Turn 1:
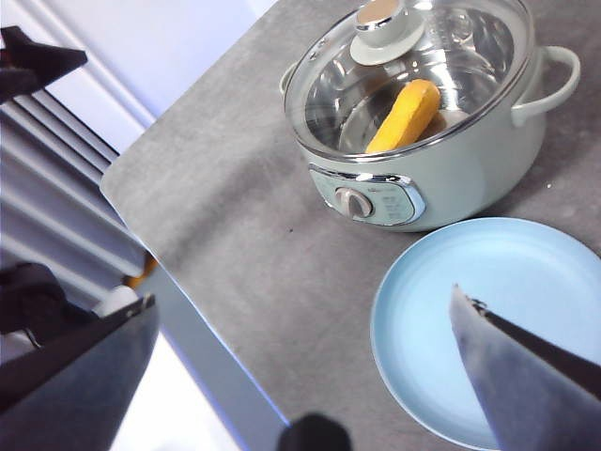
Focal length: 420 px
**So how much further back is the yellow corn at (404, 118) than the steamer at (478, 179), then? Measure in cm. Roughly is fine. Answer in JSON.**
{"estimate_cm": 7}

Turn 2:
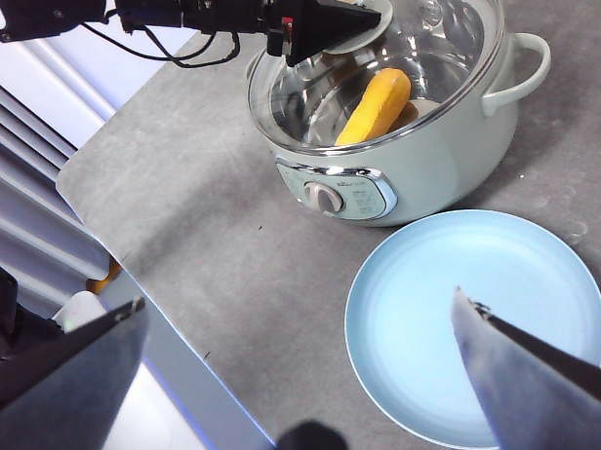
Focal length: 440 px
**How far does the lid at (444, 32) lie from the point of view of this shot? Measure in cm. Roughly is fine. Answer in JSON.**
{"estimate_cm": 46}

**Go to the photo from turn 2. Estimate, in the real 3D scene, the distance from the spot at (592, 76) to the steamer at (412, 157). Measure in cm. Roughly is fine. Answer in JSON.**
{"estimate_cm": 26}

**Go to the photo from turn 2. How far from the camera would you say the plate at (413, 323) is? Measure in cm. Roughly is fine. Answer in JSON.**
{"estimate_cm": 39}

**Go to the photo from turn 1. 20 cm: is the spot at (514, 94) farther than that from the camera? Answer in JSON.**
{"estimate": true}

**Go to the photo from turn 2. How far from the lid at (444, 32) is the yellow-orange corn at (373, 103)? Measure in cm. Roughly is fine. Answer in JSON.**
{"estimate_cm": 11}

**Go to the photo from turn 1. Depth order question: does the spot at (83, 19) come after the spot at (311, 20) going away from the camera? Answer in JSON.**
{"estimate": true}

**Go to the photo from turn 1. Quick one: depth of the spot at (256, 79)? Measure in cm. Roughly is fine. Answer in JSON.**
{"estimate_cm": 79}

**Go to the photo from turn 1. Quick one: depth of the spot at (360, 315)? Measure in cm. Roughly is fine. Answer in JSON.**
{"estimate_cm": 43}

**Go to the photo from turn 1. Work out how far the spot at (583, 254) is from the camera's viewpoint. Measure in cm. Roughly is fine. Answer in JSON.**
{"estimate_cm": 35}

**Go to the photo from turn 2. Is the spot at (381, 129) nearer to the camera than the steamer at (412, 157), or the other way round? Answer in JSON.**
{"estimate": "steamer at (412, 157)"}

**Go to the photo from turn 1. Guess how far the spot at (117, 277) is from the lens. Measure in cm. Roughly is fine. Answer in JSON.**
{"estimate_cm": 167}

